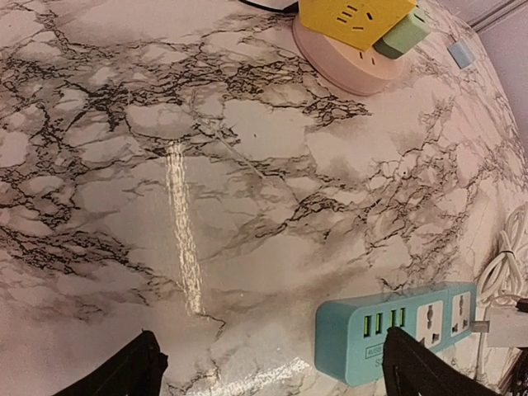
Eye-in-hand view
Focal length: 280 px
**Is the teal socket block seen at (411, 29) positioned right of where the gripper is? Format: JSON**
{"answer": true}

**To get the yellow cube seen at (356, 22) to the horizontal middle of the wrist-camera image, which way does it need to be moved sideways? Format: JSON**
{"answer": "left"}

